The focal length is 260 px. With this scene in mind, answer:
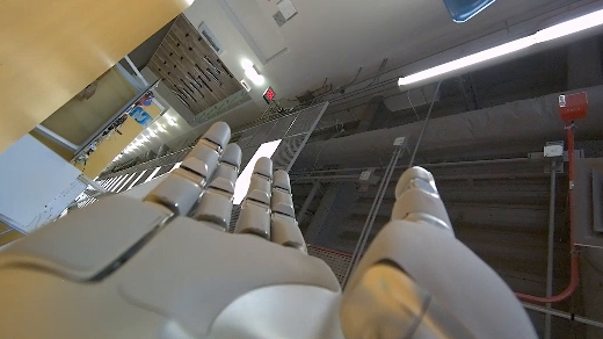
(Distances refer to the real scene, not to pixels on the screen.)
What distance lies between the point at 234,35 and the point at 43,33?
585.3 cm

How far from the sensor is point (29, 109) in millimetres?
902

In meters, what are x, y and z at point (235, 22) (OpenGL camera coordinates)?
(-1.422, 2.920, -5.586)

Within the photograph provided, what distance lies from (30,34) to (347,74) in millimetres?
5291

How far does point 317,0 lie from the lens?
4700mm

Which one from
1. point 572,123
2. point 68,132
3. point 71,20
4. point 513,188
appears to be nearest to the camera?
point 71,20

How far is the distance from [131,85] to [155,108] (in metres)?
0.536

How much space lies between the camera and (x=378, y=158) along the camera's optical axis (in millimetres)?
3538

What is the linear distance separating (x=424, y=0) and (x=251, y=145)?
3640 millimetres

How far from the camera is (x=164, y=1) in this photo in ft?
3.802

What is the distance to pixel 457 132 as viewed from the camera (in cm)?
305.9

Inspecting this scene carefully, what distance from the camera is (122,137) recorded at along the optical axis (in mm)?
4665

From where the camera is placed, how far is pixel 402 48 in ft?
15.337

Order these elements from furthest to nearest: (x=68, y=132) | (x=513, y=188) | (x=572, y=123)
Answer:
1. (x=68, y=132)
2. (x=513, y=188)
3. (x=572, y=123)

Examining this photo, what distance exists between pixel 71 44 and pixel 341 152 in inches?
131.50

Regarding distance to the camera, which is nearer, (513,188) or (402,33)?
(513,188)

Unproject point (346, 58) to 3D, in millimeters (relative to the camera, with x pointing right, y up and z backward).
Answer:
(883, 2034, -5180)

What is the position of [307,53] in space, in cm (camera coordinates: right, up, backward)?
(12.6, 222.2, -541.9)

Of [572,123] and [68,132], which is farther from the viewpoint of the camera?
[68,132]

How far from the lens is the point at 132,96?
4.843 metres

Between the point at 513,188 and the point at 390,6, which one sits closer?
the point at 513,188

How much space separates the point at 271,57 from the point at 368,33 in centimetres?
216.2

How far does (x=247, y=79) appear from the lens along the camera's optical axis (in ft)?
21.101
